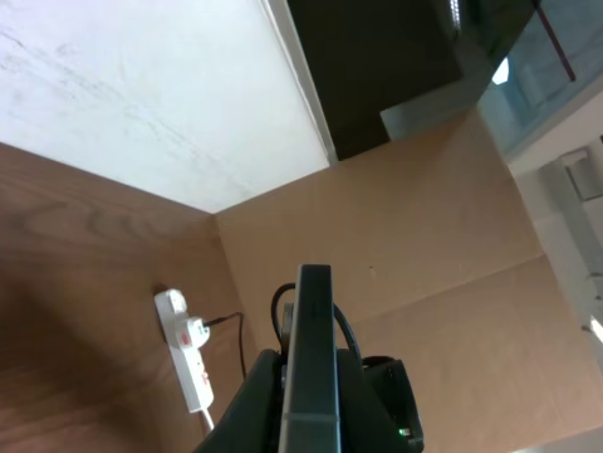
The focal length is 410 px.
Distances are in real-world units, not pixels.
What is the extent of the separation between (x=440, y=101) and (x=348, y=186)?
1.013 ft

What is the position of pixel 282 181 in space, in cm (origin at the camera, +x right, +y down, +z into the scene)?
(-5.1, -11.9, 109.0)

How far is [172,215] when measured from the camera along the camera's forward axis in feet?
2.959

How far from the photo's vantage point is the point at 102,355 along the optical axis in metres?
0.530

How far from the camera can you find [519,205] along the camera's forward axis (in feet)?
3.213

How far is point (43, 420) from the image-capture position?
0.412m

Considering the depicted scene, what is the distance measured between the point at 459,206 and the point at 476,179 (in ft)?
0.266

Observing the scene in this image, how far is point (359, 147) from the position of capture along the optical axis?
1.052 metres

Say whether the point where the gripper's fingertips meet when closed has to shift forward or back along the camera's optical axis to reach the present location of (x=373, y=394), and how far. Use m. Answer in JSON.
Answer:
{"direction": "back", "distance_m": 0.024}

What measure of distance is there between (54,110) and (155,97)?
0.115 metres

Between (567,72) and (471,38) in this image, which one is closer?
(471,38)

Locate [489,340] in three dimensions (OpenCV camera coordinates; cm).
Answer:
(45.2, 27.3, 96.8)

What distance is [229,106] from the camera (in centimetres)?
61.3

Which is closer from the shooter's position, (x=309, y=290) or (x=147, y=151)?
(x=309, y=290)

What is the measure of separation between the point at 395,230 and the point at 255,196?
1.282 feet

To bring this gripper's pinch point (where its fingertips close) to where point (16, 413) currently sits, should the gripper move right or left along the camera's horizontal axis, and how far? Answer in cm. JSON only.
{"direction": "left", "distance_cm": 27.1}

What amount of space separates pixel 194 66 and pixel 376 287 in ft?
2.385

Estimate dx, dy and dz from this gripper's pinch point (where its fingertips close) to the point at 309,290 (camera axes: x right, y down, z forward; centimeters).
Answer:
(0.1, -1.8, 0.5)

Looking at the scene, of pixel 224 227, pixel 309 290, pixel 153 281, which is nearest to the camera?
pixel 309 290

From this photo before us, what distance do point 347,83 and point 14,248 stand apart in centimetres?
57.3

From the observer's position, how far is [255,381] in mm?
75

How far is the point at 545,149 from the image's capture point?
2598 mm

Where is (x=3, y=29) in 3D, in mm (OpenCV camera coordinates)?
(-254, -167, 348)

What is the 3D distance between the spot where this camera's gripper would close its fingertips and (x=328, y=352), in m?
0.017

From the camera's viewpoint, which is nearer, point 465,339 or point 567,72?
point 465,339

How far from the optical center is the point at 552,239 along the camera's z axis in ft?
9.922

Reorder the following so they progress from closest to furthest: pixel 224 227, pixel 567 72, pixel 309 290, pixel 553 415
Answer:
1. pixel 309 290
2. pixel 553 415
3. pixel 224 227
4. pixel 567 72
